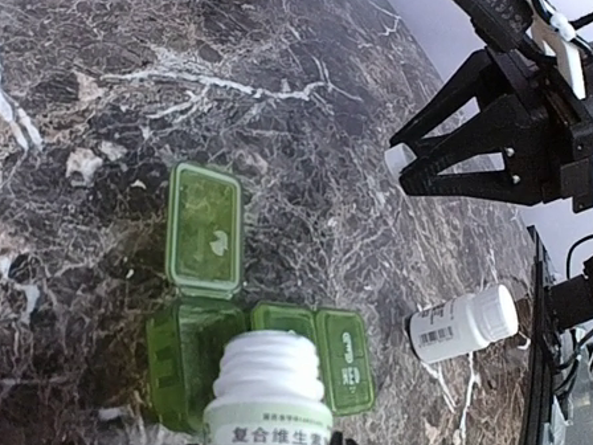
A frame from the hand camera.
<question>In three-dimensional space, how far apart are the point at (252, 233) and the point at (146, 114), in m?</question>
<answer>That's roughly 0.067 m.</answer>
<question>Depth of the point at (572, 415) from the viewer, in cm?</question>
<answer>I'd estimate 48.5 cm.</answer>
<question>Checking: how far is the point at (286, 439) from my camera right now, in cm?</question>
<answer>Approximately 8.2 cm.</answer>
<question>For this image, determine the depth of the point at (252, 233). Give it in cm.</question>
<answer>19.2 cm or so.</answer>
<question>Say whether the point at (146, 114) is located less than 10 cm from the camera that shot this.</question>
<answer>nope</answer>
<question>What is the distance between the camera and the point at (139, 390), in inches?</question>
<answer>Depth: 5.0 in.</answer>
